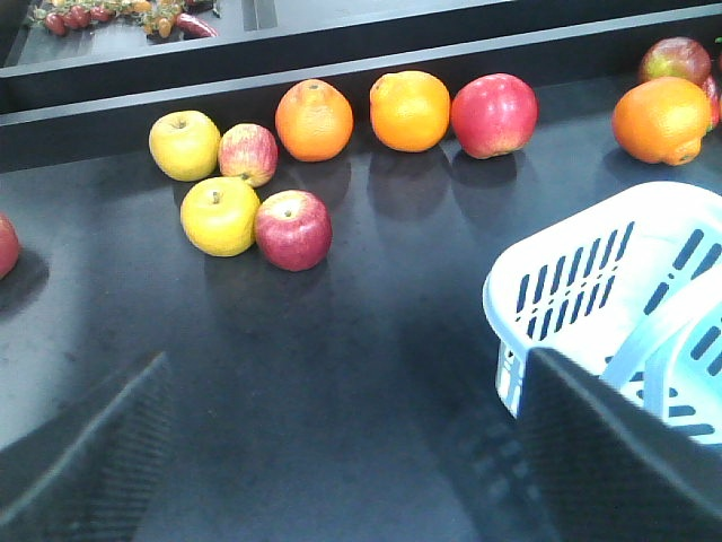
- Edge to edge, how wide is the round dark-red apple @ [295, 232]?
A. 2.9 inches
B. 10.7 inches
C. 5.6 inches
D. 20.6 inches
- A.
